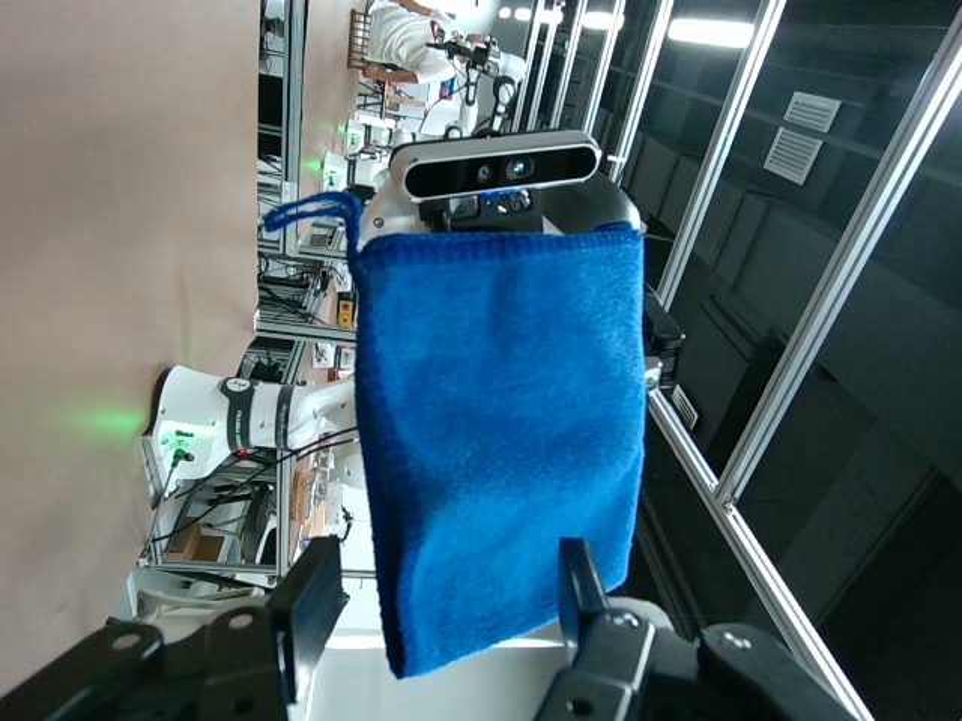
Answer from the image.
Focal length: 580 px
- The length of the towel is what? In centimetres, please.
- 12.6 centimeters
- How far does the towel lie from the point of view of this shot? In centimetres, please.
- 17.1 centimeters
